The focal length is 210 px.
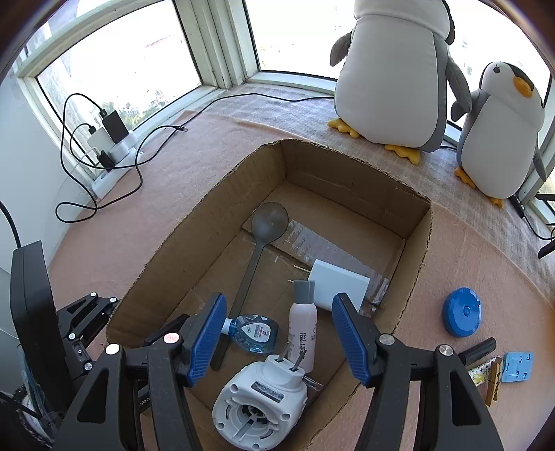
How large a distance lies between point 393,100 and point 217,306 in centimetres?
29.5

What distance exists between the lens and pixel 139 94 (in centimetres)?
33.7

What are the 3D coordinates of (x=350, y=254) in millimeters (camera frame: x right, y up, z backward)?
(68, -12, -193)

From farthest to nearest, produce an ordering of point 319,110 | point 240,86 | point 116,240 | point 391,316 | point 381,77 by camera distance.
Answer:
point 240,86 → point 319,110 → point 116,240 → point 381,77 → point 391,316

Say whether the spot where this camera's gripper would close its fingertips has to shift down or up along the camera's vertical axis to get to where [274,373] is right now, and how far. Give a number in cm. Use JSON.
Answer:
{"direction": "down", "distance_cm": 5.0}

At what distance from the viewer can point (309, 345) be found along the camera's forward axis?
5.45 inches

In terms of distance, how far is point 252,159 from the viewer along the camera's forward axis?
0.196 m

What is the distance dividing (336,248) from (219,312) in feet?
0.428

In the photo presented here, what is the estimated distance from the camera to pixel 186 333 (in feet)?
0.256

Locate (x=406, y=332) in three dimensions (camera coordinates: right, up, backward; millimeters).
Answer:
(114, -81, -155)

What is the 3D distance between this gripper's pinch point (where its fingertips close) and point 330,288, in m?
0.047

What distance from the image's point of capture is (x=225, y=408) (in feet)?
0.340

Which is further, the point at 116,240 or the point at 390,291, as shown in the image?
the point at 116,240

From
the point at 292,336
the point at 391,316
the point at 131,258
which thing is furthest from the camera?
the point at 131,258

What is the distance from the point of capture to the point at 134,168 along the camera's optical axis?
33.9 cm

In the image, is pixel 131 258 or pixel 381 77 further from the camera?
pixel 131 258

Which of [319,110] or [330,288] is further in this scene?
[319,110]

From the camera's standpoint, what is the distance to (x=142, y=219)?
0.266m

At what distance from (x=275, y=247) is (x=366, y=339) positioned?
0.143 meters

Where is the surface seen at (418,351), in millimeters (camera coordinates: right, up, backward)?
(59, -46, -67)

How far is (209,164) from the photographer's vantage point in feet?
0.964

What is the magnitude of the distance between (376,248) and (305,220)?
0.255ft

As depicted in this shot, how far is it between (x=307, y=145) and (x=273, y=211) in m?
0.077

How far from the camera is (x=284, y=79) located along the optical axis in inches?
15.69

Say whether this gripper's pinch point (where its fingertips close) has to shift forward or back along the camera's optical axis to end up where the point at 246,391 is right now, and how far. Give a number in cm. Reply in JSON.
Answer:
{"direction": "back", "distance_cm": 2.7}

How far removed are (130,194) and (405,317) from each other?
0.423m

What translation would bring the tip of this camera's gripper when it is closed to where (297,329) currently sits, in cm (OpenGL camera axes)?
(1.2, -2.5, -1.3)
